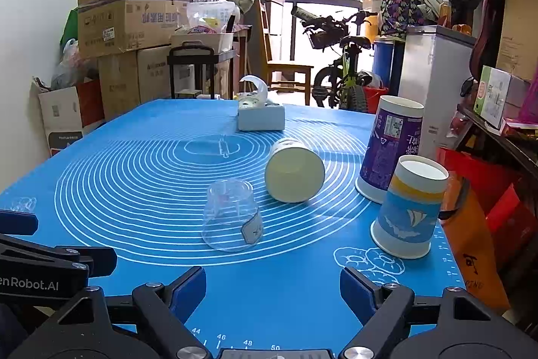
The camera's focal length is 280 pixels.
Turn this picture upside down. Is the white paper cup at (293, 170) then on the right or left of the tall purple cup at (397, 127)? right
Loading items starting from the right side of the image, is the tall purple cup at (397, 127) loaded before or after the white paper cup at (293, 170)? before
